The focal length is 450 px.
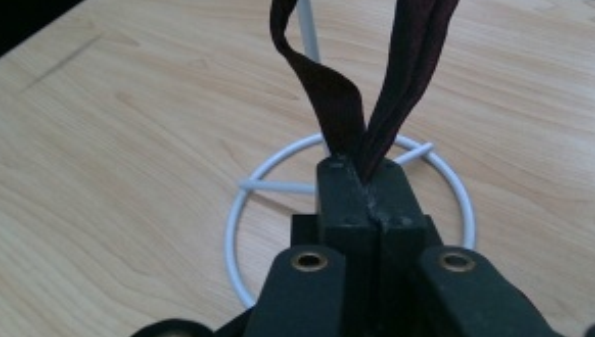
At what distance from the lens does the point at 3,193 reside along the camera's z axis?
0.319 m

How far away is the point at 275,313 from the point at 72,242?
0.841ft

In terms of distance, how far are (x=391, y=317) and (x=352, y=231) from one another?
18 millimetres

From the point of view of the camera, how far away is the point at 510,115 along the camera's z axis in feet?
0.881

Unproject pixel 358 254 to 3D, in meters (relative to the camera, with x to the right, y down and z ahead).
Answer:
(0.011, 0.016, 0.081)

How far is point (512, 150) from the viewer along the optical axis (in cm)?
25.3

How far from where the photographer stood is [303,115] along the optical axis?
30.5cm

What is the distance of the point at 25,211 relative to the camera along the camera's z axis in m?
0.303

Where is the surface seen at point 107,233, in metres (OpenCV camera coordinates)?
(-0.116, 0.040, 0.277)

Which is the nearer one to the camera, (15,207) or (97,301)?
(97,301)

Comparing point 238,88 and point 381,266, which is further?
point 238,88

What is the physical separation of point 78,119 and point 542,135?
1.083 ft

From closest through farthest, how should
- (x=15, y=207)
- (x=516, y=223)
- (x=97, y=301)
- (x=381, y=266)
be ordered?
(x=381, y=266)
(x=516, y=223)
(x=97, y=301)
(x=15, y=207)

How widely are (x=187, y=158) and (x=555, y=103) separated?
239 millimetres

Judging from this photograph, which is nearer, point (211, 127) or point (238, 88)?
point (211, 127)

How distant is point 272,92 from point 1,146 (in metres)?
0.215

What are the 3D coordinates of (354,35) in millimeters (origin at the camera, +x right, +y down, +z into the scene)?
(46, -105, 348)

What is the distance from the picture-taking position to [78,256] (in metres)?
0.270

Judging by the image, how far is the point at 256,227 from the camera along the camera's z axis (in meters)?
0.256

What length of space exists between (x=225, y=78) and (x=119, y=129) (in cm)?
8.7

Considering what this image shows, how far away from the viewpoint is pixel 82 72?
393mm

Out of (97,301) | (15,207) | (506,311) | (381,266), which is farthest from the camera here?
(15,207)

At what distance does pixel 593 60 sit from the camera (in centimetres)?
28.3
